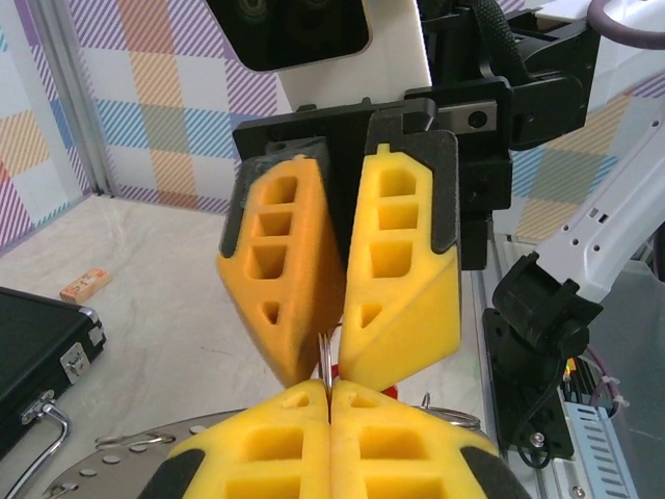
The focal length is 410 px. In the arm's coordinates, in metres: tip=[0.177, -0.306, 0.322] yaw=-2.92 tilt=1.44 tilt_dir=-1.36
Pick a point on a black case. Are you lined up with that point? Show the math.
Black case: at (52, 338)
Going straight down, the gripper lands at: (330, 405)
Gap right in the image ≈ -0.272 m
Gap up in the image ≈ 0.238 m
Image right, in the arm's axes = (cos(yaw), sin(yaw)) = (cos(-2.92), sin(-2.92)) = (-0.976, -0.220)
Image up, in the arm's axes = (-sin(yaw), cos(yaw)) = (0.220, -0.976)
Move = gap right * image right + gap up * image up = -0.272 * (-0.976, -0.220) + 0.238 * (0.220, -0.976) = (0.318, -0.172) m
Goal = tip + move = (0.177, -0.306) + (0.318, -0.172) = (0.495, -0.478) m
Length of the move = sqrt(0.318^2 + (-0.172)^2) = 0.362 m
Lined up (within 0.02 m)? 0.362 >= 0.02, so no
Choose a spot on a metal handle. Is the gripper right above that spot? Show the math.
Metal handle: at (49, 410)
Going straight down, the gripper lands at: (330, 405)
Gap right in the image ≈ -0.262 m
Gap up in the image ≈ 0.187 m
Image right, in the arm's axes = (cos(yaw), sin(yaw)) = (cos(-2.92), sin(-2.92)) = (-0.976, -0.220)
Image up, in the arm's axes = (-sin(yaw), cos(yaw)) = (0.220, -0.976)
Move = gap right * image right + gap up * image up = -0.262 * (-0.976, -0.220) + 0.187 * (0.220, -0.976) = (0.297, -0.125) m
Goal = tip + move = (0.177, -0.306) + (0.297, -0.125) = (0.474, -0.431) m
Length of the move = sqrt(0.297^2 + (-0.125)^2) = 0.322 m
Lined up (within 0.02 m)? 0.322 >= 0.02, so no
